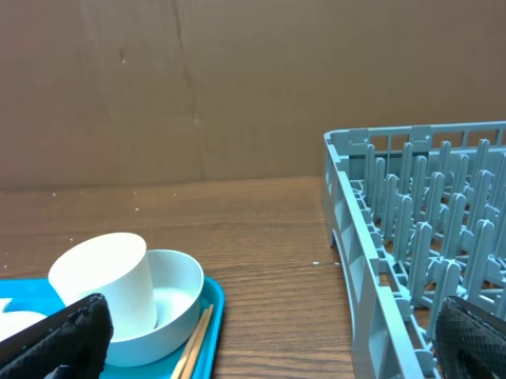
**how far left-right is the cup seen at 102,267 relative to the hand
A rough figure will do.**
Left: 5 in.

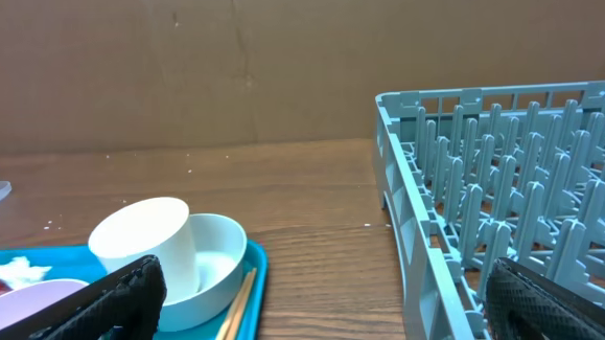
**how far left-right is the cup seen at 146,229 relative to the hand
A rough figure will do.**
Left: 6 in.

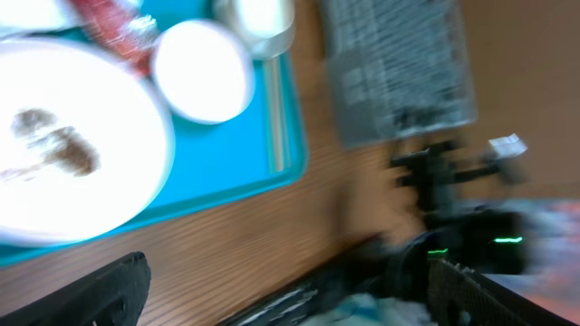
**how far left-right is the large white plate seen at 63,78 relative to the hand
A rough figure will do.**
Left: 9 in.

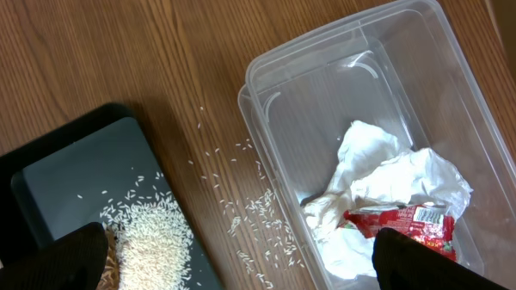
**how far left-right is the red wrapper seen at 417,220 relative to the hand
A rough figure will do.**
Right: 7 in.

